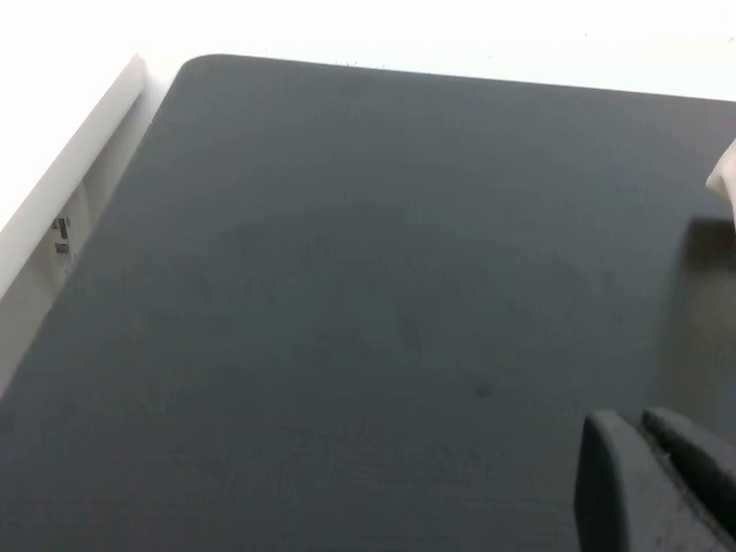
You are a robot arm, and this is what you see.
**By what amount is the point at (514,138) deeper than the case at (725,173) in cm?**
Approximately 7.3cm.

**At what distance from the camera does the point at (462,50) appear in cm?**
Approximately 57.2cm.

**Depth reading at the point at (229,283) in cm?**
Approximately 36.0cm.

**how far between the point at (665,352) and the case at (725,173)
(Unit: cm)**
Approximately 14.8cm.

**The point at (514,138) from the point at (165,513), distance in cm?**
Approximately 35.5cm.

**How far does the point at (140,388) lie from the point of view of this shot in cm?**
Approximately 30.5cm.

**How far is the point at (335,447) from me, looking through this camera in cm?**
Approximately 28.9cm.

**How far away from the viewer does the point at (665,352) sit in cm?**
Approximately 34.6cm.

